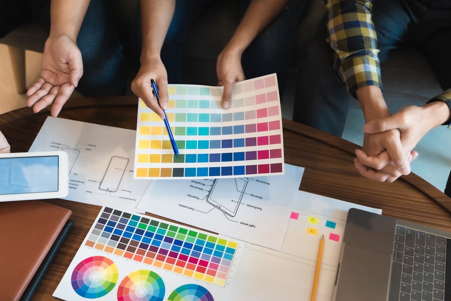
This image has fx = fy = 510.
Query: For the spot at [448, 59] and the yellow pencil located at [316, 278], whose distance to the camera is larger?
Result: It's the spot at [448, 59].
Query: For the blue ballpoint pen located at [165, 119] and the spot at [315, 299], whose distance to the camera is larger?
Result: It's the blue ballpoint pen located at [165, 119].
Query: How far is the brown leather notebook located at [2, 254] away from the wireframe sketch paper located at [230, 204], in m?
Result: About 0.404 m.
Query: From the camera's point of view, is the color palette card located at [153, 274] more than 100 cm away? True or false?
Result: False.
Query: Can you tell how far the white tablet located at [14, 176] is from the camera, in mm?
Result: The depth is 931 mm.
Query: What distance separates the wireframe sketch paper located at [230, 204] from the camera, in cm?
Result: Roughly 96.0 cm from the viewpoint.
